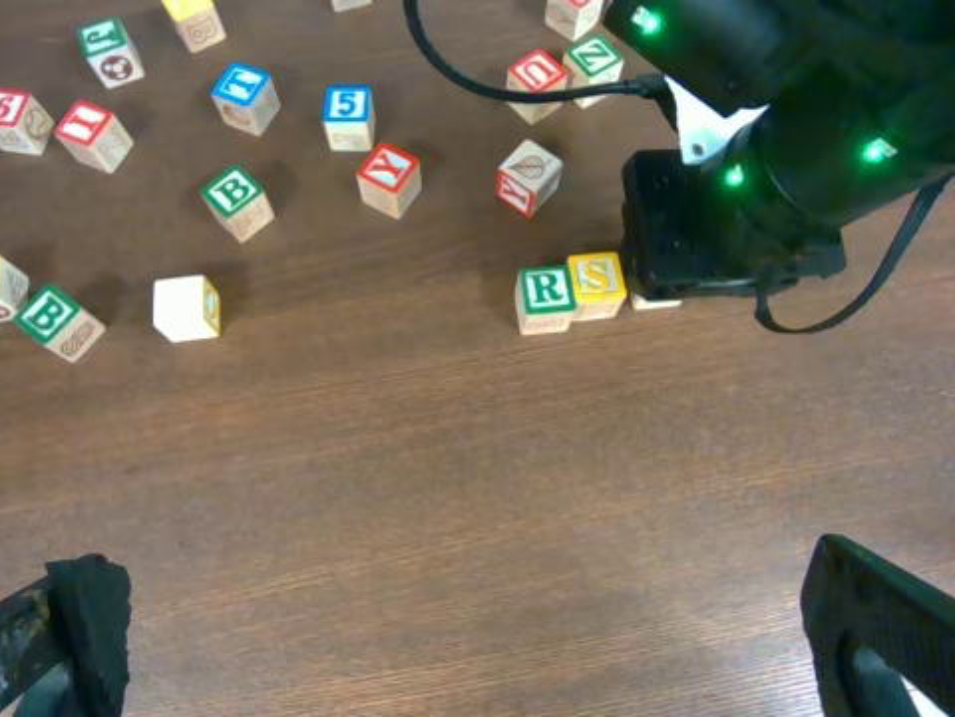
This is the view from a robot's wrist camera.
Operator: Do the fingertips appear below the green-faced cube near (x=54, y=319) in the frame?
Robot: yes
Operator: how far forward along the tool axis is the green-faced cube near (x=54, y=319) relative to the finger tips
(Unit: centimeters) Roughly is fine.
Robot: 28 cm
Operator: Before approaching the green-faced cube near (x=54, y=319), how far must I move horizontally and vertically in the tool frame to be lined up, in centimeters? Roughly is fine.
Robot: left 23 cm, down 7 cm
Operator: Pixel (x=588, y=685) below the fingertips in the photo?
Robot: yes
